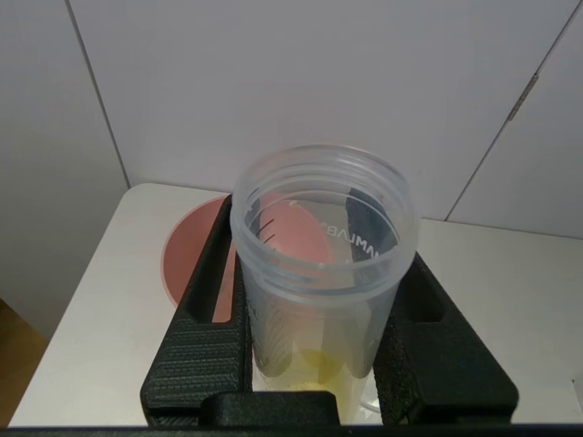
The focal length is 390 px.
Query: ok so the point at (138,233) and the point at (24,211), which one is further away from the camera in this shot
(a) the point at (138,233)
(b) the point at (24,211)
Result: (b)
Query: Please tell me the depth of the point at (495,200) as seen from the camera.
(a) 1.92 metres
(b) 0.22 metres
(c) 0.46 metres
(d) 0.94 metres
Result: (c)
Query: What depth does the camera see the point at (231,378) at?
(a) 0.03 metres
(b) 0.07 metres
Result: (b)
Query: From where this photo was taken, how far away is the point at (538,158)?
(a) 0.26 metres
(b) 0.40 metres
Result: (b)
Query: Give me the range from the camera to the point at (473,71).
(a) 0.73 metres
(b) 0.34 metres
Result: (b)
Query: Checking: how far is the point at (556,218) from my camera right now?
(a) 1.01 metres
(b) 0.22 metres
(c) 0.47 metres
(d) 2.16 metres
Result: (c)
